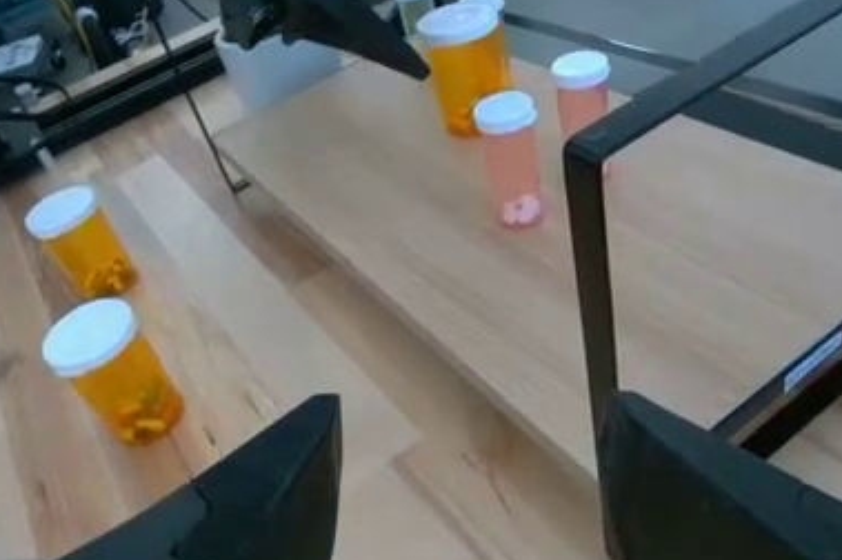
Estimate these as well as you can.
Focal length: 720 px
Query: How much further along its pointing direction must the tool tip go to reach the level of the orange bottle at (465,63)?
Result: About 32.9 cm
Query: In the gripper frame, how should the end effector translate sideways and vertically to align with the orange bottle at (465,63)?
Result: Right 2.1 cm; up 3.8 cm
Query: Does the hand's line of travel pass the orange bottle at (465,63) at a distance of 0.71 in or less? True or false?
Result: False
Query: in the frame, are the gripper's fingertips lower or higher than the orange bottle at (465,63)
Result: Lower
